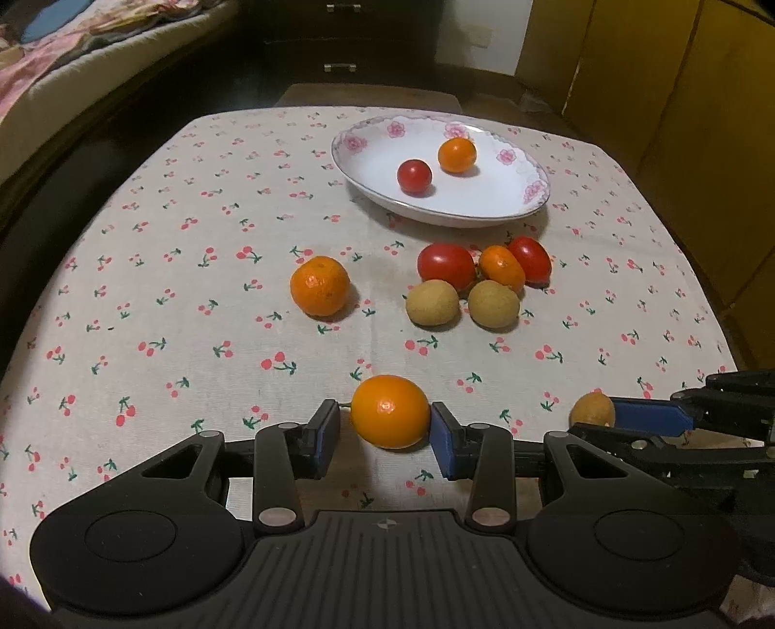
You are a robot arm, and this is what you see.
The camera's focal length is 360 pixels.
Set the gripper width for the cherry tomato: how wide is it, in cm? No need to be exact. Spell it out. Three centimetres
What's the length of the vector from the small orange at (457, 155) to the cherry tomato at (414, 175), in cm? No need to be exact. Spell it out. Six centimetres
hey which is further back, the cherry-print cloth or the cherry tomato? The cherry tomato
